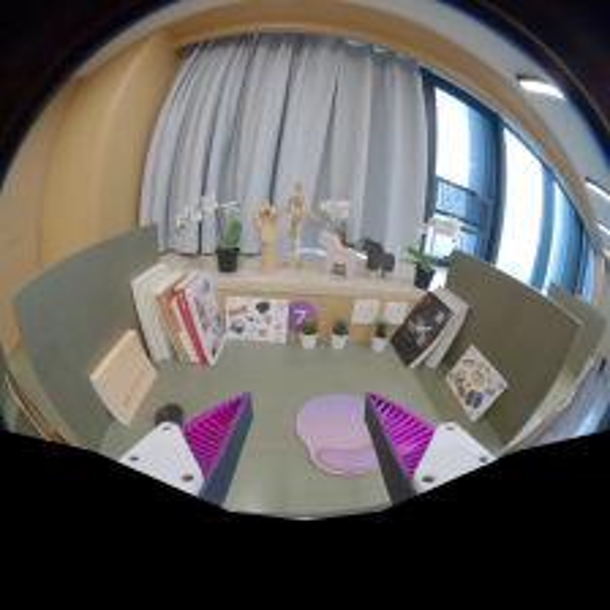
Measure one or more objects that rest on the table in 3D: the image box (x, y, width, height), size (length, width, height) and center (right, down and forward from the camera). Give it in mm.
- black computer mouse: [155, 403, 27, 22]; [68, 60, 40]; [-318, 263, 451] mm
- purple mouse pad: [297, 395, 82, 79]; [222, 169, 17]; [71, 293, 492] mm

